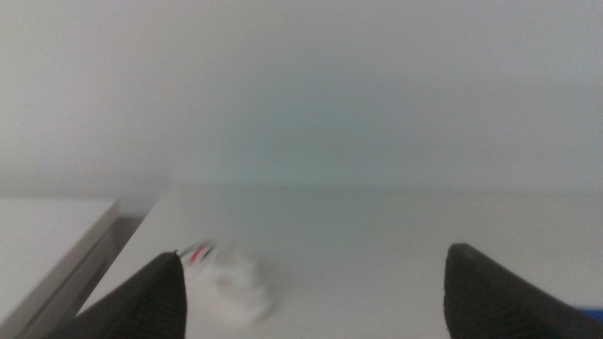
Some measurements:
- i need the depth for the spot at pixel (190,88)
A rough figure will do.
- 59 cm, roughly.
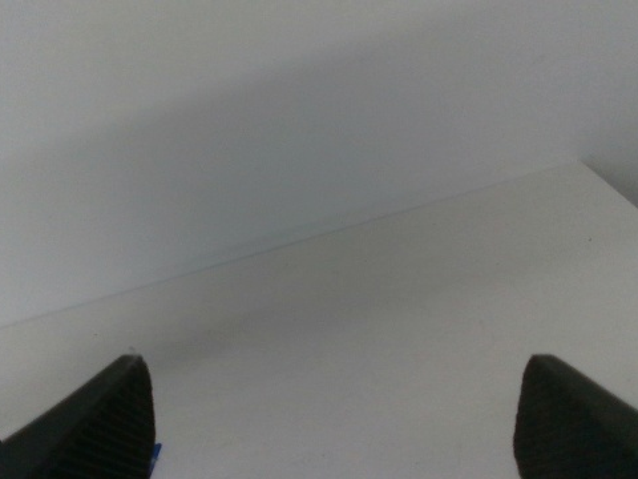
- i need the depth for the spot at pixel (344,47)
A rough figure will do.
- 55 cm, roughly.
